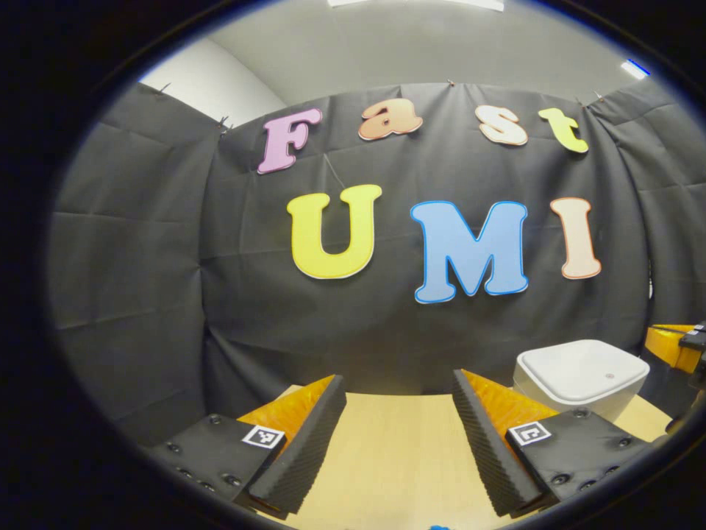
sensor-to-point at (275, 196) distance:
79.8 centimeters
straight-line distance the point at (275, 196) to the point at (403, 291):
58.9 centimeters
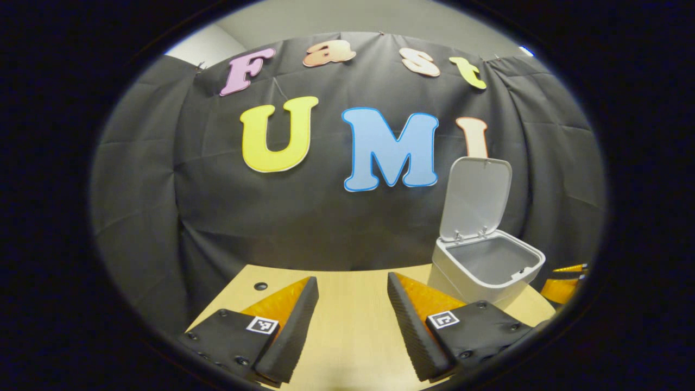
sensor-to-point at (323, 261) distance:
67.3 centimeters
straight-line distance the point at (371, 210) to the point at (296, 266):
41.3 centimeters
